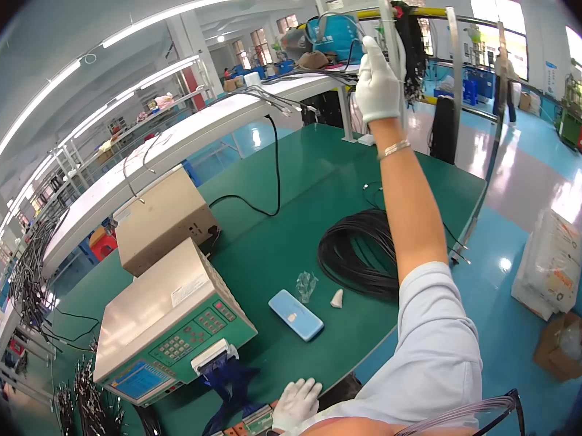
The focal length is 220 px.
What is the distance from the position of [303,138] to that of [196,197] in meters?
0.823

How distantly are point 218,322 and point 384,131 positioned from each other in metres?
0.458

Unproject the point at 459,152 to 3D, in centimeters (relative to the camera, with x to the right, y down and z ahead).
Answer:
(370.3, -147.0, 373.1)

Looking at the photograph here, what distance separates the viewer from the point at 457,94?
0.706 meters

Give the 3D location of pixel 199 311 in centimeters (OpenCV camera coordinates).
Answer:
(-17.3, 17.6, 36.8)

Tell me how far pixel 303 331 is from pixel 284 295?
124 mm

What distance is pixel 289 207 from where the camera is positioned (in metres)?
0.891

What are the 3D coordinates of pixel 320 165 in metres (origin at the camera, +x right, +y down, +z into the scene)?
(0.144, -0.254, 1.055)

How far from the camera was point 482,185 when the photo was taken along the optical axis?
803mm

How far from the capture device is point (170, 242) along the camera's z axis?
752 mm

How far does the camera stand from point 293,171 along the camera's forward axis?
1036 mm

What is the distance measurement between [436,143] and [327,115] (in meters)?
1.023

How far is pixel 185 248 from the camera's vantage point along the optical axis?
0.582 m

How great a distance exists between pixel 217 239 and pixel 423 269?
75.1 cm

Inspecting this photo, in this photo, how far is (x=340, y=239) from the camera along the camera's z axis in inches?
27.48

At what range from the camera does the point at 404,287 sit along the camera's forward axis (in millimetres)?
269

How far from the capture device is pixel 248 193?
1010mm
